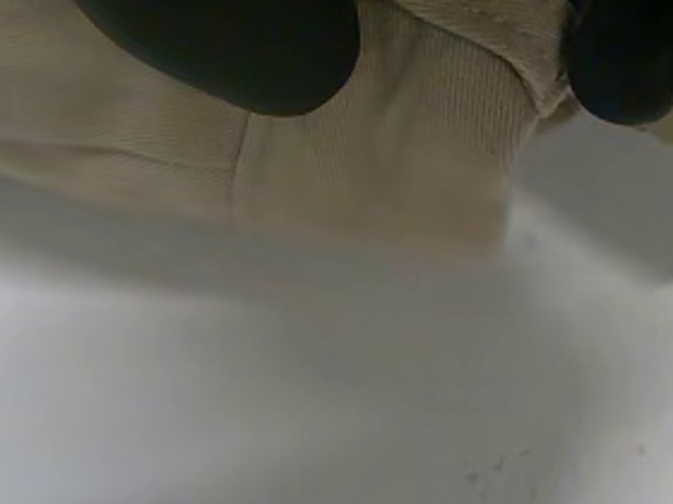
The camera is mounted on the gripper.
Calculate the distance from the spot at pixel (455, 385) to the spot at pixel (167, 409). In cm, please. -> around 5.3 cm
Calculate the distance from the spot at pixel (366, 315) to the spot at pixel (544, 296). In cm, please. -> around 4.4 cm
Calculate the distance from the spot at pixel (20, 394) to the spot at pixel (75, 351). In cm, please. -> around 1.1 cm
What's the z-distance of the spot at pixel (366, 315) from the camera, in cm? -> around 18.1 cm
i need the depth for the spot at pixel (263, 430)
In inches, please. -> around 6.3 in
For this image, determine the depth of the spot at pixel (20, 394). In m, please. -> around 0.150 m
